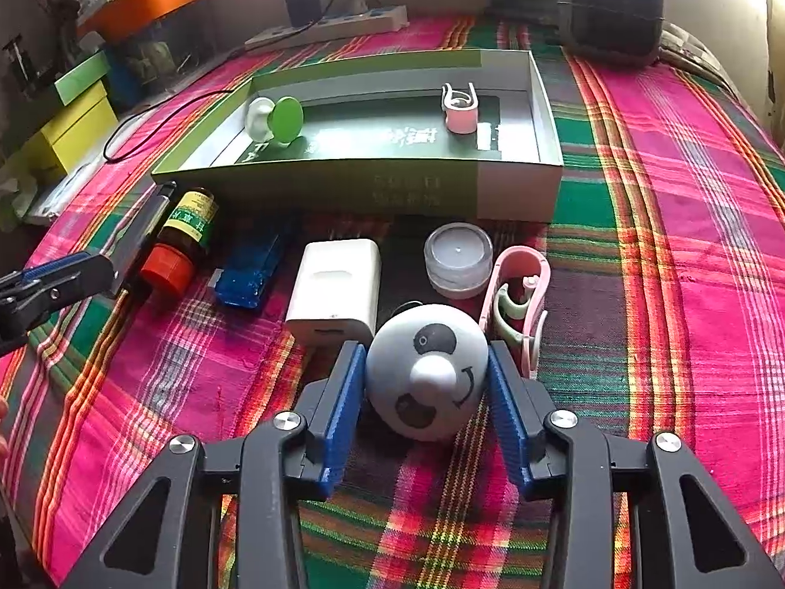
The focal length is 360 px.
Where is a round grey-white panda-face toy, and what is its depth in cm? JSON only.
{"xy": [427, 358], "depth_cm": 10.7}
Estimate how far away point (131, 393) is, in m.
0.13
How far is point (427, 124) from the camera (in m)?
0.23
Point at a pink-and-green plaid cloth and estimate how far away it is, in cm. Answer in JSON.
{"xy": [704, 302], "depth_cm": 12.7}
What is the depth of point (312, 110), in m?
0.27
